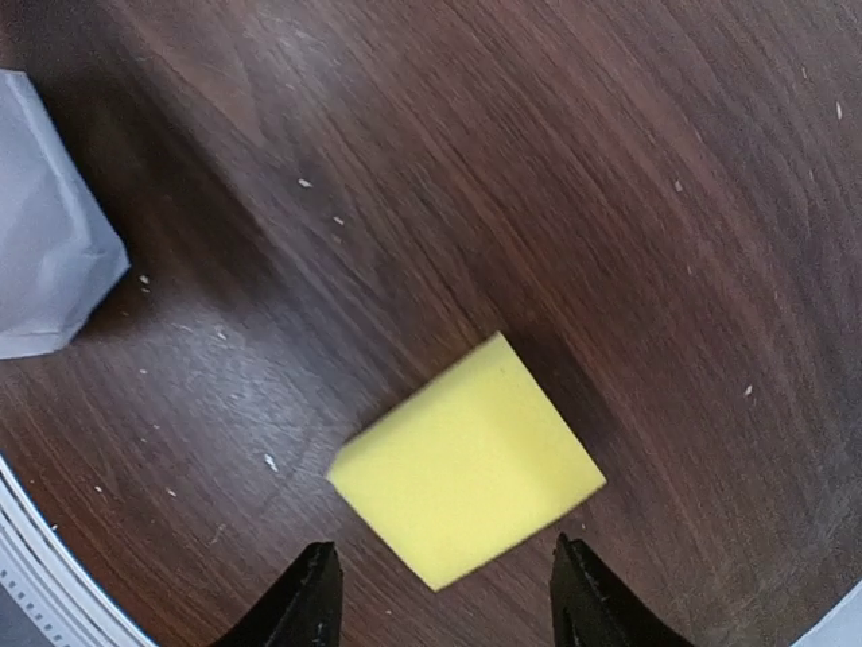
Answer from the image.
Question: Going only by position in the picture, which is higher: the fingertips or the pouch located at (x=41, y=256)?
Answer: the pouch located at (x=41, y=256)

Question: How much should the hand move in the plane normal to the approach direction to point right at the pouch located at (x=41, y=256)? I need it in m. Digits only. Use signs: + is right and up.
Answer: [-0.149, 0.059]

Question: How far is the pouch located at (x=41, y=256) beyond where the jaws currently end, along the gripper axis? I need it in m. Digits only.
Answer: 0.060

